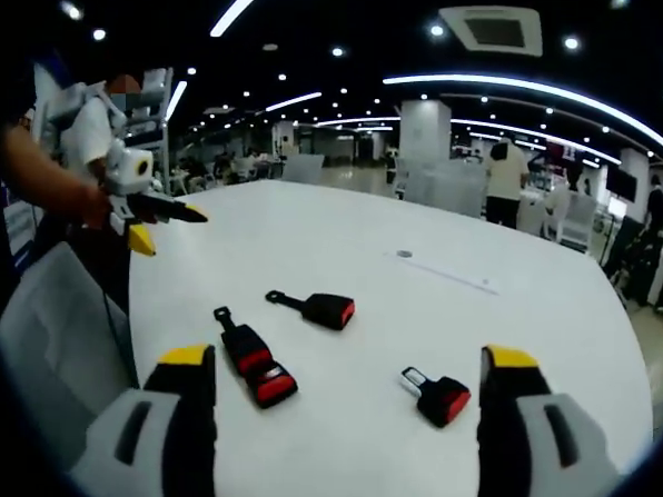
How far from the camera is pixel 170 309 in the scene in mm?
347

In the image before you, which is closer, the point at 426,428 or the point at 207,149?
the point at 426,428

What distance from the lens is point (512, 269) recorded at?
0.483 meters

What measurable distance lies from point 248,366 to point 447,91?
5879 mm

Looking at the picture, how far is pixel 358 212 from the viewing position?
0.923 m

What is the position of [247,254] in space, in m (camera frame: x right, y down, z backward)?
(-0.212, 0.014, -0.566)

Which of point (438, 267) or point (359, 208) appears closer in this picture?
point (438, 267)

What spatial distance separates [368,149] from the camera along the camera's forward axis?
588.0 cm

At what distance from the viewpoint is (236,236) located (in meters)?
0.681

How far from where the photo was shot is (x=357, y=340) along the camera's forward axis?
0.311 meters

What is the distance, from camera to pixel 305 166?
5.623ft

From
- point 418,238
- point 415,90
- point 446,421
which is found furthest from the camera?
point 415,90

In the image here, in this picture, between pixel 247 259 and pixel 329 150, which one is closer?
pixel 247 259

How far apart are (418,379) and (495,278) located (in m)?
0.369

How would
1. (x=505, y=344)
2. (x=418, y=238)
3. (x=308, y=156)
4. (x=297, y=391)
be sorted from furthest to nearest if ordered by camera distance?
(x=308, y=156) > (x=418, y=238) > (x=505, y=344) > (x=297, y=391)

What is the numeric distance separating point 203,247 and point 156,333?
353mm

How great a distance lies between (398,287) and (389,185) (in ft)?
17.040

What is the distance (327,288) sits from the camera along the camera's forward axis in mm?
435

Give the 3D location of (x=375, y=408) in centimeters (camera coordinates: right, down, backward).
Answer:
(4.7, 17.6, -21.0)

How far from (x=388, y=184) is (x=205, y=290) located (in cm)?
541.4

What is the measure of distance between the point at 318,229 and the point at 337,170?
17.768ft

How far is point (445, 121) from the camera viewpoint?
462.8cm

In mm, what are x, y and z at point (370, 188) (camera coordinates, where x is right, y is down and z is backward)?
(894, -1367, -5168)
